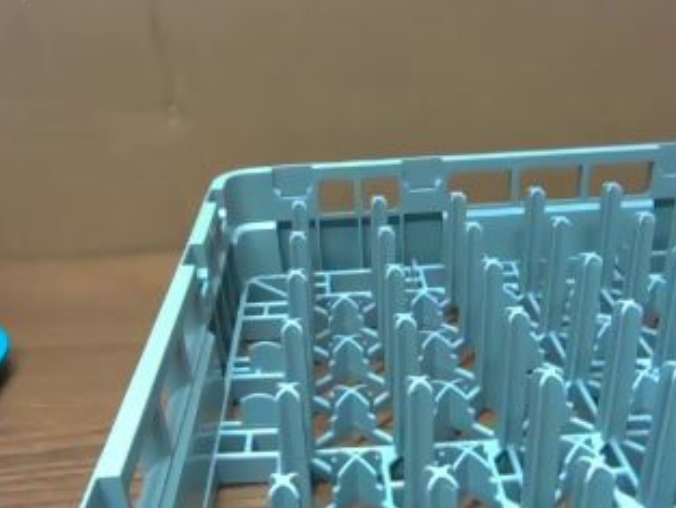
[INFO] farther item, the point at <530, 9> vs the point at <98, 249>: The point at <98, 249>.
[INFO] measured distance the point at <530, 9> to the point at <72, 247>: 17.6 inches.
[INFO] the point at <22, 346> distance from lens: 19.7 inches.
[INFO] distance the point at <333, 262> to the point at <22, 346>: 9.2 inches.
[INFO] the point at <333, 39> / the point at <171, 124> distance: 6.0 inches.
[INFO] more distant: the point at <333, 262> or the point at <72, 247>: The point at <72, 247>.
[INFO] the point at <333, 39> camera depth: 22.3 inches.
